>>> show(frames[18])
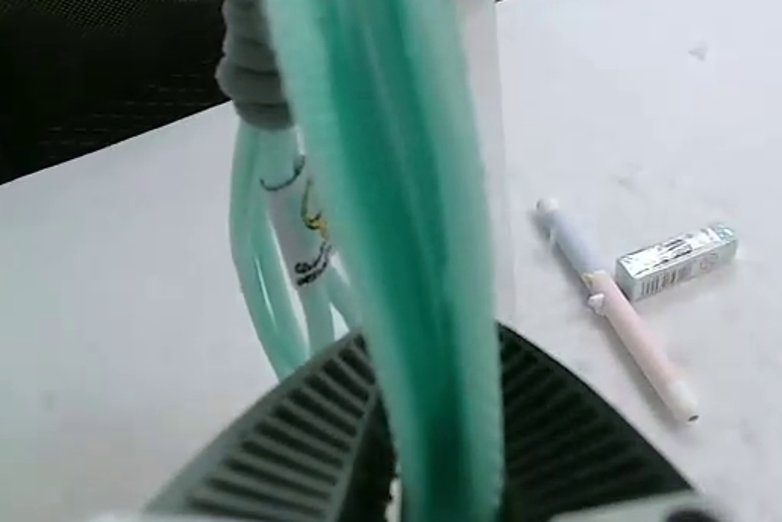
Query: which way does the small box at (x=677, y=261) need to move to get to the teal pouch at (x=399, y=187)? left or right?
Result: Left.
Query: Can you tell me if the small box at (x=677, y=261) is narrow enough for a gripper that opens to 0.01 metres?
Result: No.
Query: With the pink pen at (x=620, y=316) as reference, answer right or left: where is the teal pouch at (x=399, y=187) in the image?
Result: Left.
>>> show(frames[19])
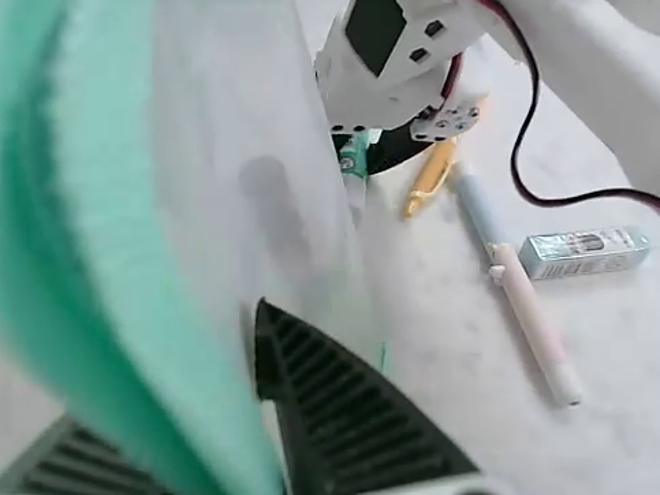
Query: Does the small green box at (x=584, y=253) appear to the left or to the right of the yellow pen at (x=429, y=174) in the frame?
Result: Right.
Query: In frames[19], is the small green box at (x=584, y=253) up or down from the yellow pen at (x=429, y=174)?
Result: Down.
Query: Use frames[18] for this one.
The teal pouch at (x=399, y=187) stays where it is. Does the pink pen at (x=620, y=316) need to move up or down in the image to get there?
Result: Up.
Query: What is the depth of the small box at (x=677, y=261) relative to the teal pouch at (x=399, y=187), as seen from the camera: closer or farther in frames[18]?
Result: Farther.
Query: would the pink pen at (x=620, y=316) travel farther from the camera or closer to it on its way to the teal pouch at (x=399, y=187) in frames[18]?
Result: Closer.
